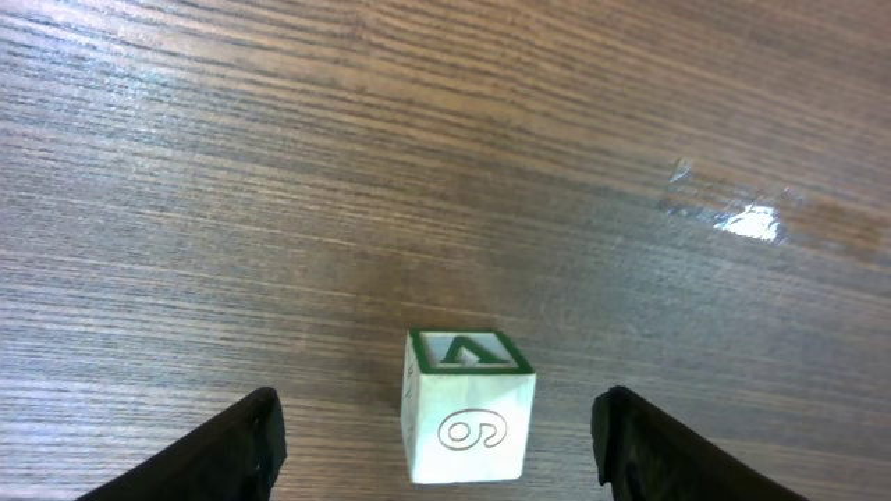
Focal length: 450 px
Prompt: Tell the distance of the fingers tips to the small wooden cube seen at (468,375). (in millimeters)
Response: It's 16 millimeters.

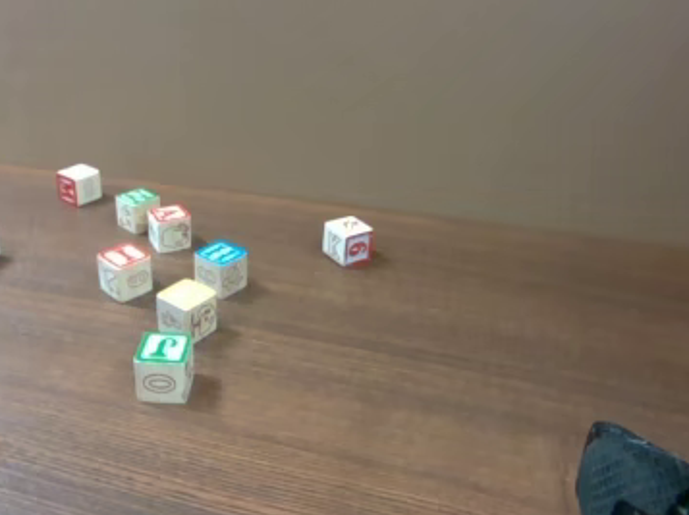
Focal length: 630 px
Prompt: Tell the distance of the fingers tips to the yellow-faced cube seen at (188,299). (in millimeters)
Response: It's 327 millimeters.

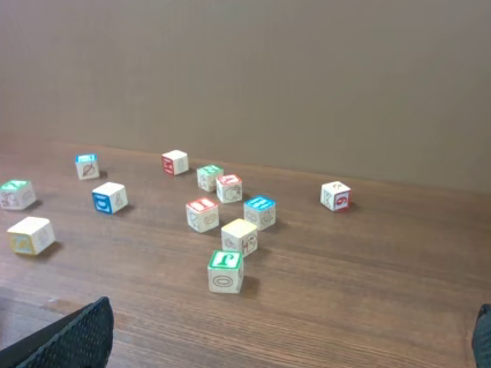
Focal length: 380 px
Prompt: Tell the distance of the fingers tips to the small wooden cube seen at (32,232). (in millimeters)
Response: It's 418 millimeters.

